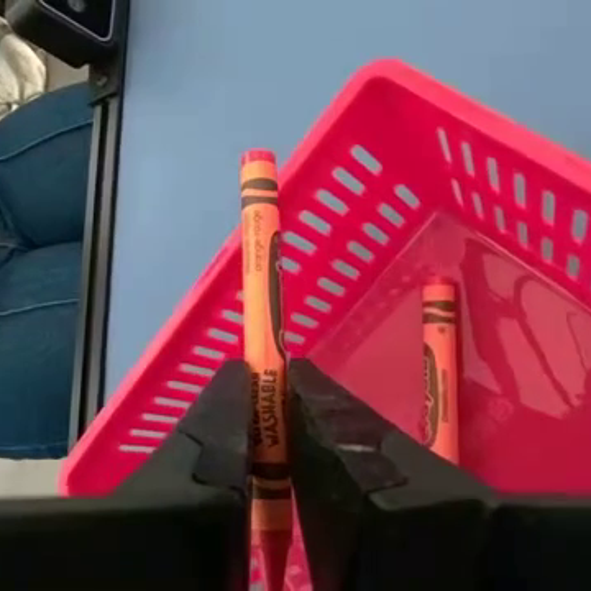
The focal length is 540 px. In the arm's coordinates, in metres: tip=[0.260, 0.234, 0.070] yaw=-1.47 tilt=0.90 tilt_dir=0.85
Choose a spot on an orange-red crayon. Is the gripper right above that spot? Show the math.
Orange-red crayon: pixel (263, 279)
Spot straight below the gripper: (406, 400)
Offset right in the image: about 0.006 m (measured parallel to the ground, though from here the point appears left of the landing spot)
Offset up in the image: about 0.019 m
Image right, in the arm's axes = (cos(yaw), sin(yaw)) = (cos(-1.47), sin(-1.47)) = (0.101, -0.995)
Image up, in the arm's axes = (-sin(yaw), cos(yaw)) = (0.995, 0.101)
Move = offset right * image right + offset up * image up = 0.006 * (0.101, -0.995) + 0.019 * (0.995, 0.101) = (0.020, -0.004) m
New position = tip + move = (0.260, 0.234) + (0.020, -0.004) = (0.280, 0.230) m
Length of the move = sqrt(0.020^2 + (-0.004)^2) = 0.02040 m
Lined up (within 0.02 m)? 0.02040 >= 0.02, so no
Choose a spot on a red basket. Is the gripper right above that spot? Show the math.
Red basket: pixel (555, 214)
Spot straight below the gripper: (406, 400)
Offset right in the image: about 0.050 m
Offset up in the image: about 0.034 m
Image right, in the arm's axes = (cos(yaw), sin(yaw)) = (cos(-1.47), sin(-1.47)) = (0.101, -0.995)
Image up, in the arm's axes = (-sin(yaw), cos(yaw)) = (0.995, 0.101)
Move = offset right * image right + offset up * image up = 0.050 * (0.101, -0.995) + 0.034 * (0.995, 0.101) = (0.039, -0.046) m
New position = tip + move = (0.260, 0.234) + (0.039, -0.046) = (0.299, 0.188) m
Length of the move = sqrt(0.039^2 + (-0.046)^2) = 0.060 m
Lined up (within 0.02 m)? 0.060 >= 0.02, so no
